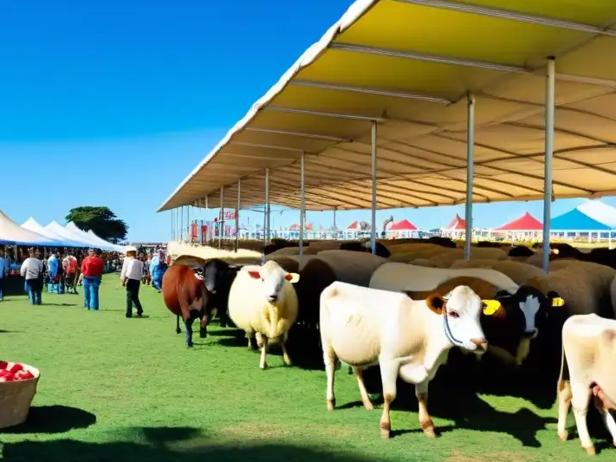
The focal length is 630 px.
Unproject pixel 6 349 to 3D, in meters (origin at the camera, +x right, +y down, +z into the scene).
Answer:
(-4.88, 1.92, 9.72)

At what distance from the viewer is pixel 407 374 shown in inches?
232

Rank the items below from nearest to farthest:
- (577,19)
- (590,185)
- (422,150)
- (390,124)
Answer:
(577,19) → (390,124) → (422,150) → (590,185)

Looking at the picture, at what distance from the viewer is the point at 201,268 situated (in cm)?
1204

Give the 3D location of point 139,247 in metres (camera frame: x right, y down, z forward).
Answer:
(-14.67, 1.42, 53.39)

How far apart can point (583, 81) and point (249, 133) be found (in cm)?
558

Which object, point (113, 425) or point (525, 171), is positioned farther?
point (525, 171)

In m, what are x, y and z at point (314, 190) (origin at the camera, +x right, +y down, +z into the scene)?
(0.26, -1.63, 25.53)

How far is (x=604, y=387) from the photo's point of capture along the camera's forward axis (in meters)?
5.25

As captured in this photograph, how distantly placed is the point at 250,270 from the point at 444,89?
12.8 ft

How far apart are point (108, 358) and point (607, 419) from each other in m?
6.74

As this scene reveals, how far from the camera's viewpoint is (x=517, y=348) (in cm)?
691

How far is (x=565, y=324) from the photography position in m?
5.58

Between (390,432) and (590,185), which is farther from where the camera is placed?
(590,185)

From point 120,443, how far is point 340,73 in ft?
15.9

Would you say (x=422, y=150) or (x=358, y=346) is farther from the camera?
(x=422, y=150)

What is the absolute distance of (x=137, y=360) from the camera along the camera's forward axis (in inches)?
363

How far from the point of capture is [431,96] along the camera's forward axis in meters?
9.19

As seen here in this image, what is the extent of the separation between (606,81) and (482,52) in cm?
229

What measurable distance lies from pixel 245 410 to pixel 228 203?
23.1 m

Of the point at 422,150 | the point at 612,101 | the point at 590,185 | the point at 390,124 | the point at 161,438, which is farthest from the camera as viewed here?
the point at 590,185

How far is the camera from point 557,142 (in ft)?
43.2

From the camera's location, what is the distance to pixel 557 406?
6.97 meters
